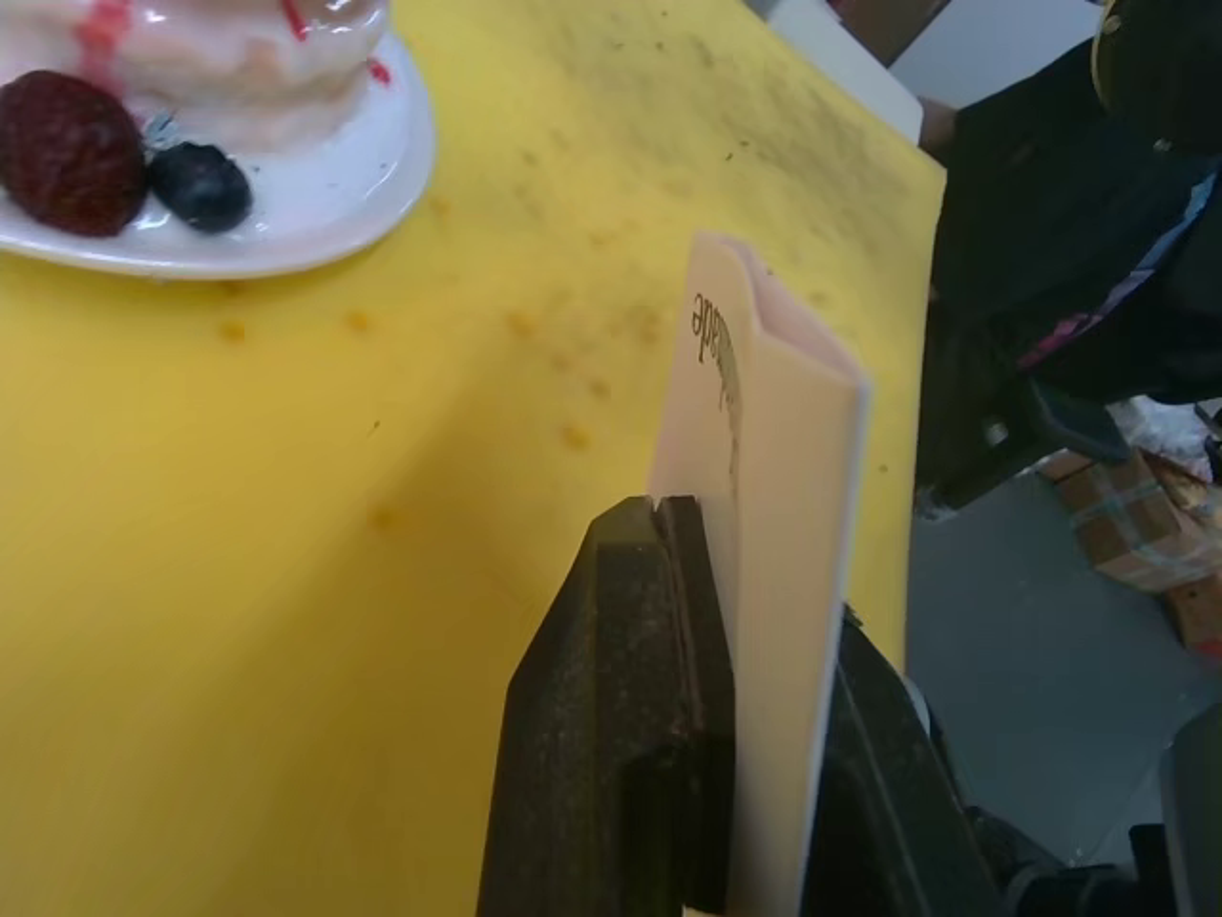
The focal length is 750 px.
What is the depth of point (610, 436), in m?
0.164
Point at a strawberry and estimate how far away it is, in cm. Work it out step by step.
Pixel: (69, 138)
Edges: (73, 77), (73, 234)
Span in the image = 234 - 77 = 157 px
Real span: about 2.1 cm
Distance from the camera = focal length * real span / span in the image = 750 * 2.1 / 157 = 10.0 cm
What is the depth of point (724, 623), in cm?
6.5
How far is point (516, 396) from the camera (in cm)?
15.4
